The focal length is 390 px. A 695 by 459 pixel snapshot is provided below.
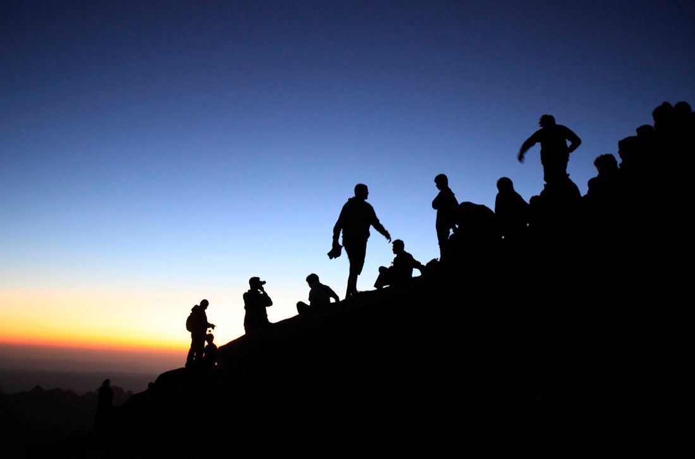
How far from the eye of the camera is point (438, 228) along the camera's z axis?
10.1 m

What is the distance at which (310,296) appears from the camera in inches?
427

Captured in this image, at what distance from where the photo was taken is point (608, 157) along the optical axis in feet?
27.2

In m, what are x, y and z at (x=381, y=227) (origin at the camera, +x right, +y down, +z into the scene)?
(0.92, -0.06, 10.69)

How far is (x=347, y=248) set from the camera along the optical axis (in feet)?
34.2

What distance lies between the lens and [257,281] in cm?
1354

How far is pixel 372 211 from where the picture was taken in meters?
10.6

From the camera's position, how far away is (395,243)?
1066 centimetres

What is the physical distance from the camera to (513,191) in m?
7.92

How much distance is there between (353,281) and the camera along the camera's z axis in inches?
425

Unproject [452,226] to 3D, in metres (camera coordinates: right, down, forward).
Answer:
(2.52, -0.07, 9.46)

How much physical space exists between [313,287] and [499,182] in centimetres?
571

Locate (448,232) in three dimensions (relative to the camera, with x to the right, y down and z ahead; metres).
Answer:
(2.58, 0.07, 10.02)

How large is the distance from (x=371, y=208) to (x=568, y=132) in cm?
487
